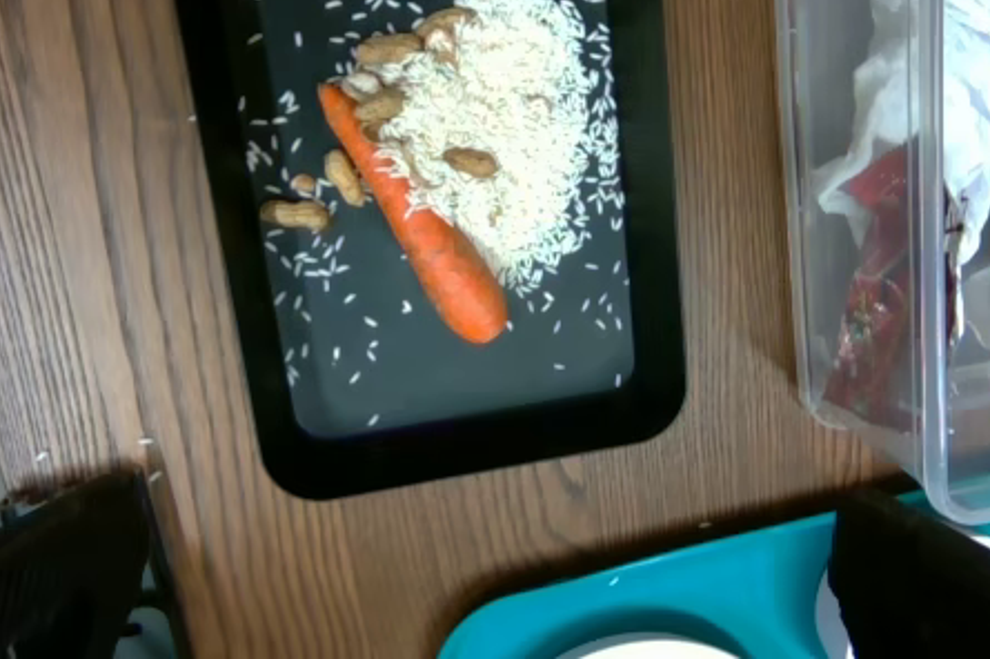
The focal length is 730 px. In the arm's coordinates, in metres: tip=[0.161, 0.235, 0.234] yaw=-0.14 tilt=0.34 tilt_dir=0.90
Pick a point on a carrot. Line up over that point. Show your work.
Carrot: pixel (452, 270)
Spot straight below the gripper: (395, 249)
Gap right in the image ≈ 0.023 m
Gap up in the image ≈ -0.006 m
Image right, in the arm's axes = (cos(yaw), sin(yaw)) = (cos(-0.14), sin(-0.14)) = (0.990, -0.140)
Image up, in the arm's axes = (-sin(yaw), cos(yaw)) = (0.140, 0.990)
Move = gap right * image right + gap up * image up = 0.023 * (0.990, -0.140) + (-0.006) * (0.140, 0.990) = (0.022, -0.009) m
New position = tip + move = (0.161, 0.235) + (0.022, -0.009) = (0.183, 0.226) m
Distance to move = sqrt(0.022^2 + (-0.009)^2) = 0.024 m
Already lined up (within 0.02 m)? 0.024 >= 0.02, so no
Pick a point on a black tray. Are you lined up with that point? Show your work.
Black tray: pixel (457, 410)
Spot straight below the gripper: (395, 249)
Gap right in the image ≈ 0.029 m
Gap up in the image ≈ -0.079 m
Image right, in the arm's axes = (cos(yaw), sin(yaw)) = (cos(-0.14), sin(-0.14)) = (0.990, -0.140)
Image up, in the arm's axes = (-sin(yaw), cos(yaw)) = (0.140, 0.990)
Move = gap right * image right + gap up * image up = 0.029 * (0.990, -0.140) + (-0.079) * (0.140, 0.990) = (0.018, -0.082) m
New position = tip + move = (0.161, 0.235) + (0.018, -0.082) = (0.179, 0.153) m
Distance to move = sqrt(0.018^2 + (-0.082)^2) = 0.084 m
Lined up (within 0.02 m)? 0.084 >= 0.02, so no
